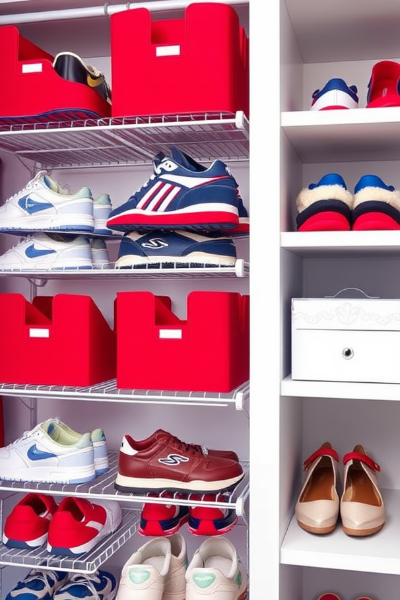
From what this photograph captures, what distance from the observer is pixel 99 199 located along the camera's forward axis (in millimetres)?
1993

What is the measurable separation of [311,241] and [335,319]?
6.8 inches

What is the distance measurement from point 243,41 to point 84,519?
1239 mm

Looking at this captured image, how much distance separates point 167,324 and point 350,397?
1.62ft

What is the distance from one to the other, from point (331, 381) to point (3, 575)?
4.41 feet

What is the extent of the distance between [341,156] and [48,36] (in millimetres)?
883

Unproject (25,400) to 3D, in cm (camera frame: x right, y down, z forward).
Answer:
(-53, 31, 231)

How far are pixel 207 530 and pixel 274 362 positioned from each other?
1.67 feet

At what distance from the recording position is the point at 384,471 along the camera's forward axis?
2.02 meters

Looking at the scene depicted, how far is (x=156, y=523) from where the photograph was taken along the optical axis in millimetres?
1840

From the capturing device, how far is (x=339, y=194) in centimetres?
164

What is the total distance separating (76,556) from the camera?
1.84 metres

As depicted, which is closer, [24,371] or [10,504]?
[24,371]

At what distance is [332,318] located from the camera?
1.62m

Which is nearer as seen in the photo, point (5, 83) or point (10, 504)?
point (5, 83)

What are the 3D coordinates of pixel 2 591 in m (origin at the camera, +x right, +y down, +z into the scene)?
(-0.63, 0.93, 2.36)

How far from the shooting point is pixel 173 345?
179cm

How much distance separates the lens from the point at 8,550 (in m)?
2.07

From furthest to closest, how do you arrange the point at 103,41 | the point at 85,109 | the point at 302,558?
1. the point at 103,41
2. the point at 85,109
3. the point at 302,558

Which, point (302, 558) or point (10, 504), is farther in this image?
point (10, 504)

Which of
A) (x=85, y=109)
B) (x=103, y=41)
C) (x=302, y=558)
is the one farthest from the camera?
(x=103, y=41)

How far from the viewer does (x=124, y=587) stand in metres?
1.74

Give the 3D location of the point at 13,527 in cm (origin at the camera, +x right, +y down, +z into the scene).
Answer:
(-47, 57, 188)
